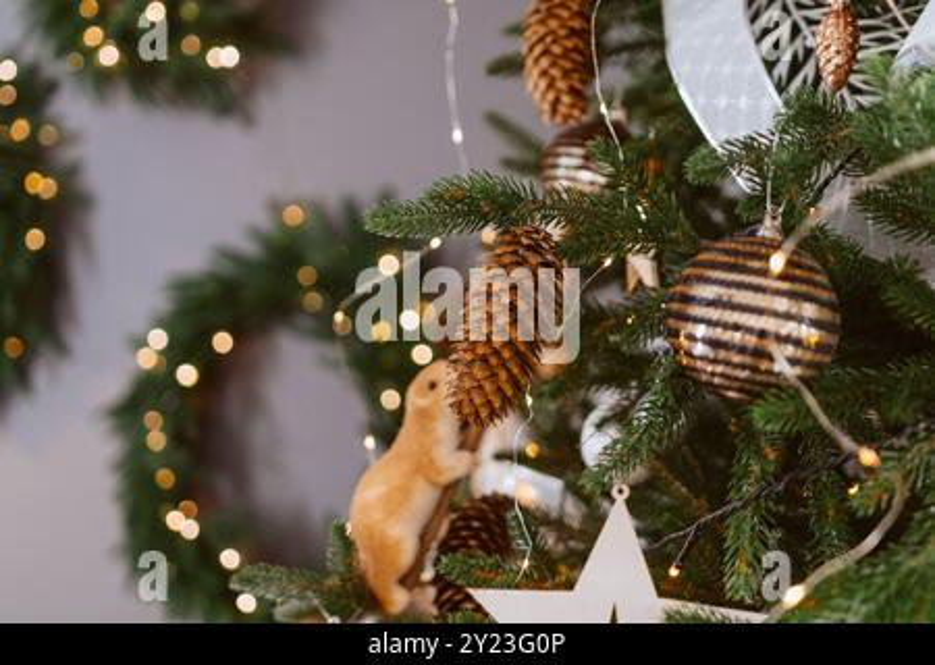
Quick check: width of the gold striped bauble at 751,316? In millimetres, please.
73 millimetres
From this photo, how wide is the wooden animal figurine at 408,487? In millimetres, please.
46 millimetres
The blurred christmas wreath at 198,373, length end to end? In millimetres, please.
405 millimetres
